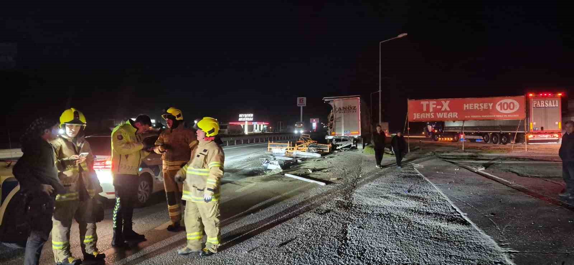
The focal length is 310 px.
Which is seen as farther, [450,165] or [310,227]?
[450,165]

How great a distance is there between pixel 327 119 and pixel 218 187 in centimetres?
1670

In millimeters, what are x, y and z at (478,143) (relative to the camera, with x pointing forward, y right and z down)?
(26609, 16575, 934)

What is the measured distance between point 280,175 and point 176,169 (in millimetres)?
5457

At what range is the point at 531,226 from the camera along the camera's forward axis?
468cm

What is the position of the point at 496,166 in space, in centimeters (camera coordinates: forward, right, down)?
(1141, 780, 127)

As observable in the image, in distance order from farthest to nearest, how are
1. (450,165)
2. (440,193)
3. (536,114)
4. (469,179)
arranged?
(536,114) → (450,165) → (469,179) → (440,193)

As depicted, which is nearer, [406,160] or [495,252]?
[495,252]

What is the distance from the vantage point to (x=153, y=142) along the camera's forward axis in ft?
16.1

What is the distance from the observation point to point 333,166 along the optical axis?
1160 cm

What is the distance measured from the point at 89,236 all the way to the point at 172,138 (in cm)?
169

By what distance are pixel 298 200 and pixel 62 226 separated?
4.19 m

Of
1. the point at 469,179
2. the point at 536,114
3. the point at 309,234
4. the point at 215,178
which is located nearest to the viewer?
the point at 215,178

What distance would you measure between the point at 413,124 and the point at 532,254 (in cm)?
6658

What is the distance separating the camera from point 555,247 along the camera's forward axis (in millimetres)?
3877

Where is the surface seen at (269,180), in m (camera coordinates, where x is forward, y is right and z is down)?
(9.17, -0.51, 1.43)

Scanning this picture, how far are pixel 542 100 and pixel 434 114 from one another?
7.75 metres

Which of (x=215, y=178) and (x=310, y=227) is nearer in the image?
(x=215, y=178)

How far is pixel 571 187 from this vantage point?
6285 millimetres

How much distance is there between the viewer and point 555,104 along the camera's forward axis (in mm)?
18188

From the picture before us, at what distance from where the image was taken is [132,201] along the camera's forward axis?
4426mm

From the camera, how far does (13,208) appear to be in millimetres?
3768

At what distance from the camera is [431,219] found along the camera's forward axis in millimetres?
5148
